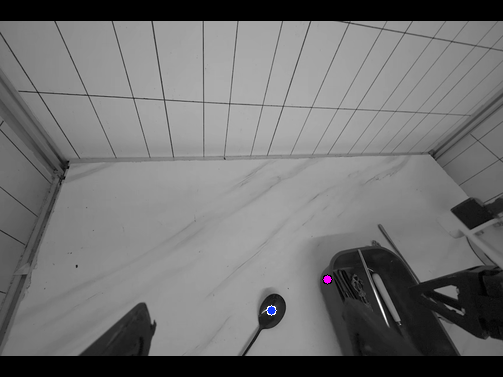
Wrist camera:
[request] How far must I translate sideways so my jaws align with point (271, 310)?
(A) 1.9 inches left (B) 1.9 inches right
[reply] B
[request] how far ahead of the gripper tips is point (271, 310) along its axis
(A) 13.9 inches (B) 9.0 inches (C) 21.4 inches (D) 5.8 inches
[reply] D
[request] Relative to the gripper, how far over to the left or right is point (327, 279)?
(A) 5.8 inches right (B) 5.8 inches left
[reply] A
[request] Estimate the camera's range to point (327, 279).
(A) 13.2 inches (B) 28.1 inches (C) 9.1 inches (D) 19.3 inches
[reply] A
